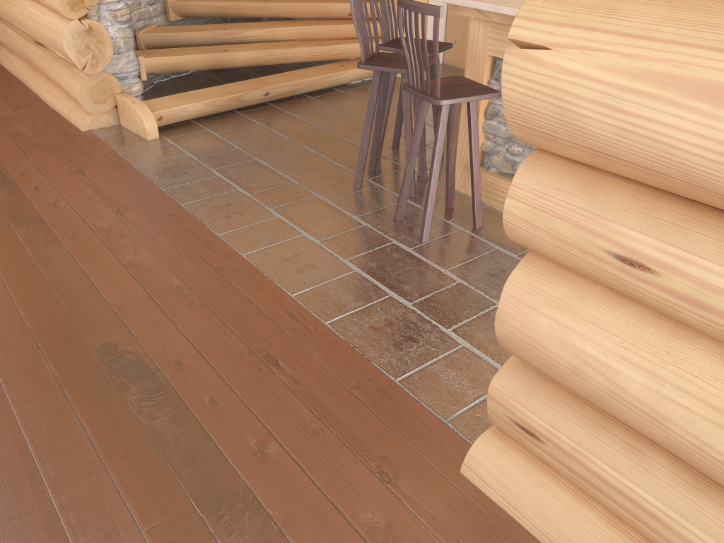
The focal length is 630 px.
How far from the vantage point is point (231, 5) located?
6.46 meters

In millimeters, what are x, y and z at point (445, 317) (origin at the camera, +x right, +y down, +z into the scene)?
(414, 226, 3101)

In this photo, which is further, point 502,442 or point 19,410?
point 19,410

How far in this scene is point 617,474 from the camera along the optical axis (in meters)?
1.81

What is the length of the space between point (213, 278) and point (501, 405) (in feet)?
5.99

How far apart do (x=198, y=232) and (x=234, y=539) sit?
2.17 metres

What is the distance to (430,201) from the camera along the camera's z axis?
3.64m

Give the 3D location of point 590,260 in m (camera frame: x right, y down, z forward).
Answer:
(0.60, -0.03, 1.65)

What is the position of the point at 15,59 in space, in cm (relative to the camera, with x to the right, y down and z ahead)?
(-377, -232, 684)

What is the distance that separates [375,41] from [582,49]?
2892 millimetres

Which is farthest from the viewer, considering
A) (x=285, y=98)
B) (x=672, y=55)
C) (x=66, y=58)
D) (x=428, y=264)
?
(x=285, y=98)

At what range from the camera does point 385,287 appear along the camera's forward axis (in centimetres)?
332

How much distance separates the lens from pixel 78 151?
490 cm

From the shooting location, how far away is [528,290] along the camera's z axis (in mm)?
1866

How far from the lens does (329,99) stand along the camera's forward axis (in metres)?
6.20

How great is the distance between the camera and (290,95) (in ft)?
20.0

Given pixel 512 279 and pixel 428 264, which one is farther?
pixel 428 264

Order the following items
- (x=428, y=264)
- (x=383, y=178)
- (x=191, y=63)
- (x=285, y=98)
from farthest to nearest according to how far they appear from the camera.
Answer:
(x=285, y=98) → (x=191, y=63) → (x=383, y=178) → (x=428, y=264)

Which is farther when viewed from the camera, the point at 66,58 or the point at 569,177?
the point at 66,58

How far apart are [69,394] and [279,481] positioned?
3.32 feet

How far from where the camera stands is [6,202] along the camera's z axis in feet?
13.5

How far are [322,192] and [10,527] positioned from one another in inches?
110

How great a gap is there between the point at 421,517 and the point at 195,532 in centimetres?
75
